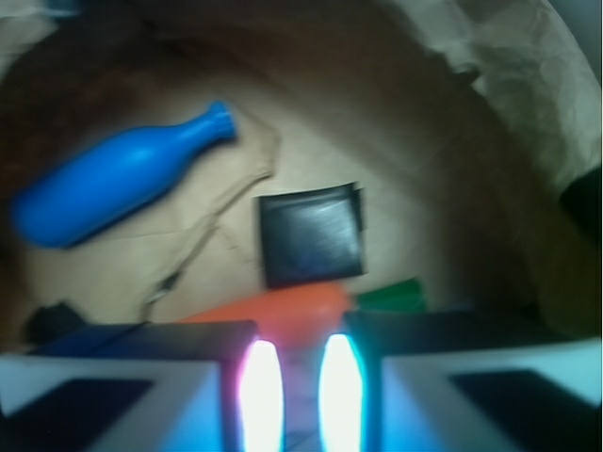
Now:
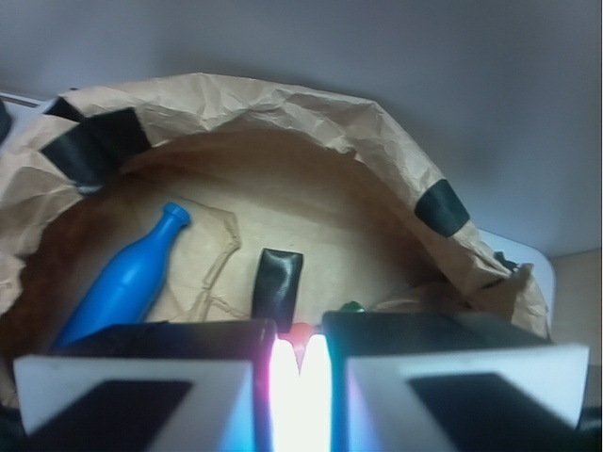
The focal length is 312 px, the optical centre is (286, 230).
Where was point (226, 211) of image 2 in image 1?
[269, 125]
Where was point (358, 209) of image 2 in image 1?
[445, 180]
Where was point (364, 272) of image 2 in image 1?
[419, 266]
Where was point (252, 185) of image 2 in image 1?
[313, 103]
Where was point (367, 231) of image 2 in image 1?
[446, 214]
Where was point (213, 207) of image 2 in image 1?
[255, 116]
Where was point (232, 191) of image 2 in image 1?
[286, 103]
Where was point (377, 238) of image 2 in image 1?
[455, 228]
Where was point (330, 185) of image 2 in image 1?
[418, 133]
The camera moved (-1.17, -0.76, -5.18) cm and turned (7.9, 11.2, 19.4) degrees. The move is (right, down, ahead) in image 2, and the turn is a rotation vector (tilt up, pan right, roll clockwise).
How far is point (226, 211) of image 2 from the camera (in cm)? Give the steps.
Match in image 1: (269, 125)
Lens distortion: small
Corrected for the turn = (269, 125) rotated by (-7.9, -11.2, -19.4) degrees = (182, 189)
Disparity in x = 182 - 226 = -44 px
Pixels from centre = 182 - 286 = -104 px
Depth = (focal length * move right - pixels from centre * move ahead) / disparity = (312 * (-1.17) - (-104) * (-5.18)) / (-44) = (-365.04 - 538.72) / (-44) = -903.76 / (-44) = 20.5 cm
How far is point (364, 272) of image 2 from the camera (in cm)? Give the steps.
Match in image 1: (419, 266)
Lens distortion: small
Corrected for the turn = (419, 266) rotated by (-7.9, -11.2, -19.4) degrees = (365, 272)
Disparity in x = 365 - 364 = 1 px, too small to triangulate
Depth by eye: about 20.8 cm
